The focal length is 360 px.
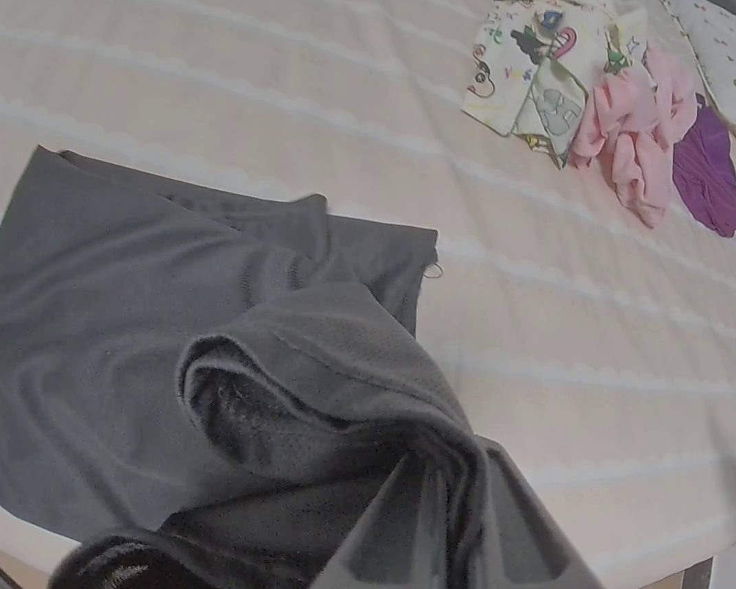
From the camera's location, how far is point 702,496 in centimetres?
23.5

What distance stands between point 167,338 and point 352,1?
343mm

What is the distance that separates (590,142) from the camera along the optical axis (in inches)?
11.09

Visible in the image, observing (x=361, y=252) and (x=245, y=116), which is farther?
(x=245, y=116)

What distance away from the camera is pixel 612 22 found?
0.253 meters

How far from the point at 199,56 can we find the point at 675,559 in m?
0.614

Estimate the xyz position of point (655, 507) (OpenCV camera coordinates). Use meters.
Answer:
(0.240, 0.200, 0.224)

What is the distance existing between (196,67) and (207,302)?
0.192 metres

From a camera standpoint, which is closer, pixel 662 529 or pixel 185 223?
pixel 185 223

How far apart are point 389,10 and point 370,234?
0.266 metres

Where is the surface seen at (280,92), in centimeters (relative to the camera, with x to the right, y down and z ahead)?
(-7.3, -15.1, 25.2)

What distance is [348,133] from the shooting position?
0.837 feet

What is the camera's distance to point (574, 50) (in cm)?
24.5

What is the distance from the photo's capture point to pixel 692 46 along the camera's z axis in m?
0.533

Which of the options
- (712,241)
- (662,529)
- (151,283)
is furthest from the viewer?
(712,241)

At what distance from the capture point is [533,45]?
0.268m

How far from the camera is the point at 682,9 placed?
56.3 cm

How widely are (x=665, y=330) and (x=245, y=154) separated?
0.404m

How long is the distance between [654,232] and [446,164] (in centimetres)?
26.4

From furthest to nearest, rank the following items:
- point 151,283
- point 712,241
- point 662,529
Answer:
point 712,241 → point 662,529 → point 151,283

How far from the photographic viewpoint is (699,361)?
0.910 ft

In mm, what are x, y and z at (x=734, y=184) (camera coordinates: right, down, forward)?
(527, -156, 328)

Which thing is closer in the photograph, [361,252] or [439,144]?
[361,252]
